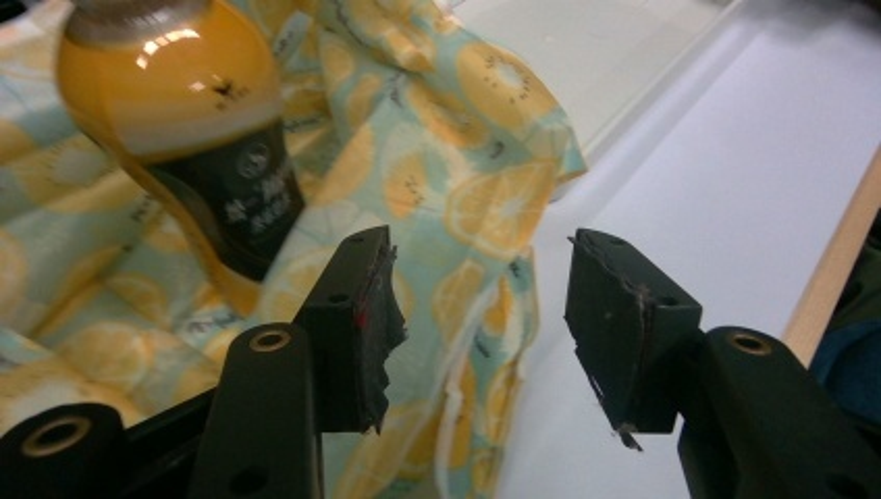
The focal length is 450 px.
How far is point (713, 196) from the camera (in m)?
0.27
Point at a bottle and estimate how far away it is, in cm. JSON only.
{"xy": [169, 86], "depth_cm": 11.6}
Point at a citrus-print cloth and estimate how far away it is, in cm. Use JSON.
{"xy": [429, 138], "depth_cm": 19.5}
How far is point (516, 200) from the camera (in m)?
0.18
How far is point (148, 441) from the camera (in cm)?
6.2
